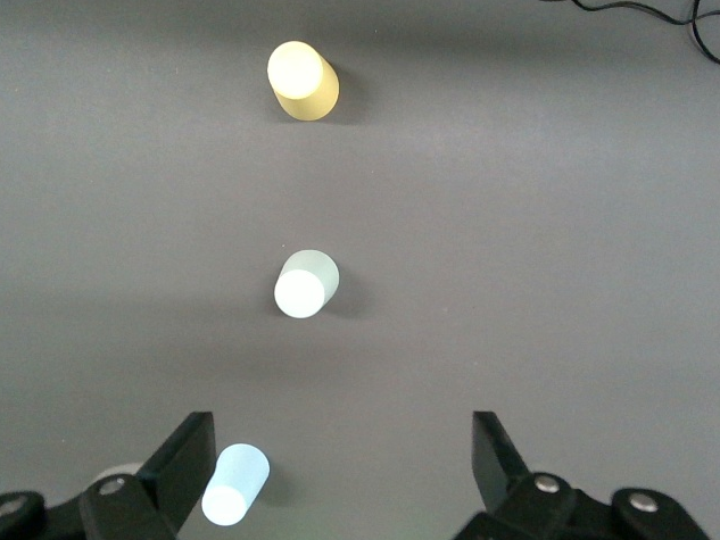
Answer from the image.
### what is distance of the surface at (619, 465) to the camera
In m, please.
0.612 m.

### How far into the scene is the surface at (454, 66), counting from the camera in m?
0.520 m.

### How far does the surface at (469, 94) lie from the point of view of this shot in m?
0.526 m.

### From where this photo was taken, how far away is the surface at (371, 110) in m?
0.533 m.

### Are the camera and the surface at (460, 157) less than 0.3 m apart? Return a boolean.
False

